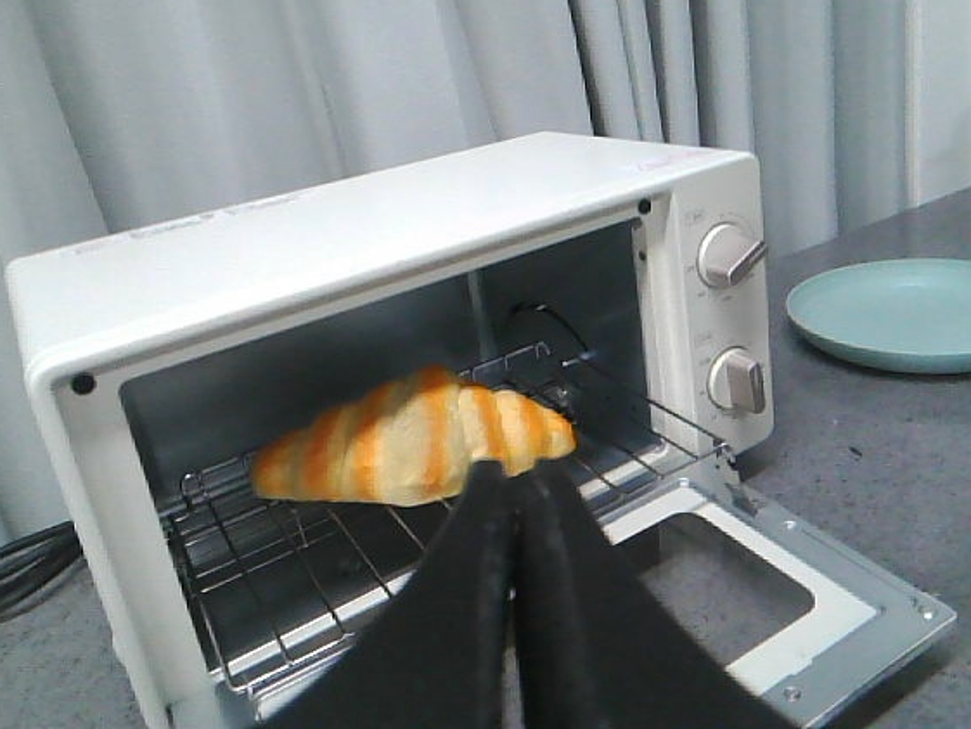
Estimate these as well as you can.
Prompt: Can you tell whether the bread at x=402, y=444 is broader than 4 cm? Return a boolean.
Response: True

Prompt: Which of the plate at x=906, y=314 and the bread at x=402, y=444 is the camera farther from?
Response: plate

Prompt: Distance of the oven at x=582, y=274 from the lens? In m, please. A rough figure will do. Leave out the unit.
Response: 0.52

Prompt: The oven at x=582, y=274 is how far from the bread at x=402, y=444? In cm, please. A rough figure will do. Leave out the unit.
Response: 18

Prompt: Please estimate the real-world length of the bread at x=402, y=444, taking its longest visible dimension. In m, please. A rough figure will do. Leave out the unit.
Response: 0.14

